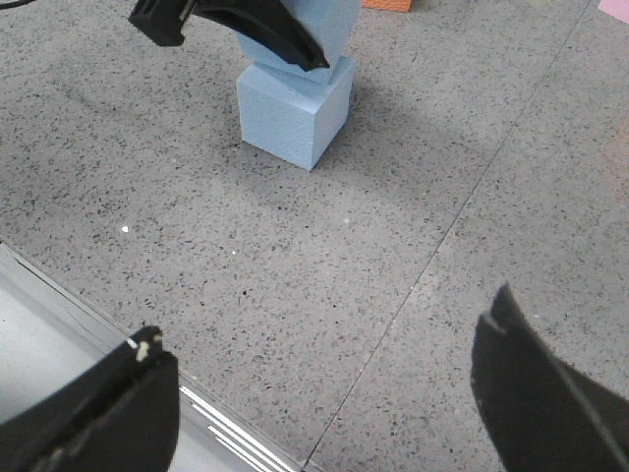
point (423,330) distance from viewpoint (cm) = 29.7
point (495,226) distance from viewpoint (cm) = 34.1
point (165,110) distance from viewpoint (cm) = 38.0
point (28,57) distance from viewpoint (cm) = 40.0
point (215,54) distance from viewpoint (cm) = 41.7
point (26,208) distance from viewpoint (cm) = 32.5
